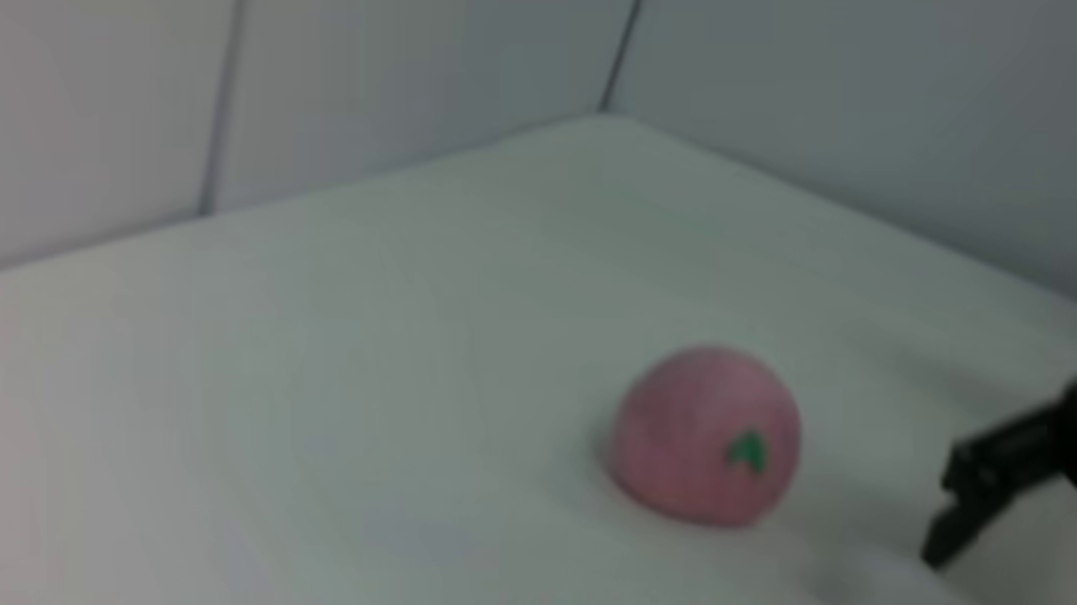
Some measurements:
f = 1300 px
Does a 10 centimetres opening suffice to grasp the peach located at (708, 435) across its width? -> yep
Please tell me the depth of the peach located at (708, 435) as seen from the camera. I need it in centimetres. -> Around 41.9 centimetres.
